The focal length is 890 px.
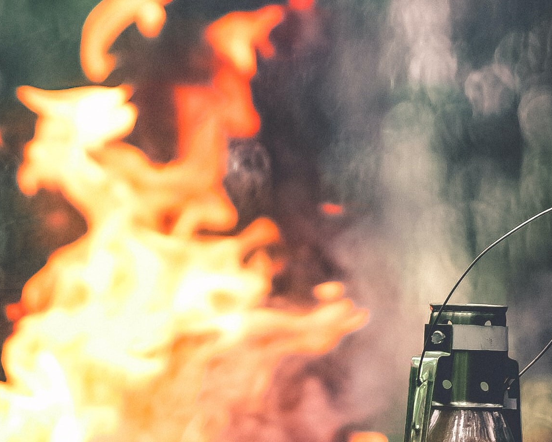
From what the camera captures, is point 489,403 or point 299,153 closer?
point 489,403

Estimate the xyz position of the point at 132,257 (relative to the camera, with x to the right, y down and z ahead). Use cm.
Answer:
(-75, 19, 466)

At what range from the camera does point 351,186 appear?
16.4 ft

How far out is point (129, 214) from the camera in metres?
4.78

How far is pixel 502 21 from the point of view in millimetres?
5034

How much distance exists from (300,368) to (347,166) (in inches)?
45.3

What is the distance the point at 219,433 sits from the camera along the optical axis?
183 inches

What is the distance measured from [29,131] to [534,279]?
2.96 meters

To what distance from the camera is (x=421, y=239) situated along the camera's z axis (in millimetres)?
4967

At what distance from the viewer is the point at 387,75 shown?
5093mm

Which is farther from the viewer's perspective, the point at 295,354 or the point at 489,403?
the point at 295,354

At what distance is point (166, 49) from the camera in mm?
5072

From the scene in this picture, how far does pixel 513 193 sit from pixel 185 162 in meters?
1.84

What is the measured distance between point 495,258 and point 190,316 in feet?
5.64

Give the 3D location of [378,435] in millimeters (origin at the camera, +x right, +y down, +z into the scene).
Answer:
(554, 1159, 4838)

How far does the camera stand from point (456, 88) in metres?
5.05

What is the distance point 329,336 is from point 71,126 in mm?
1824

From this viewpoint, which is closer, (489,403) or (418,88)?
(489,403)

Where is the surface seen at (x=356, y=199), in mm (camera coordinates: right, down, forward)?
(453, -121, 5007)

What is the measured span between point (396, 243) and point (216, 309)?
1071 mm

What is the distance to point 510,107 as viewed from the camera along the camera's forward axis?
5011mm
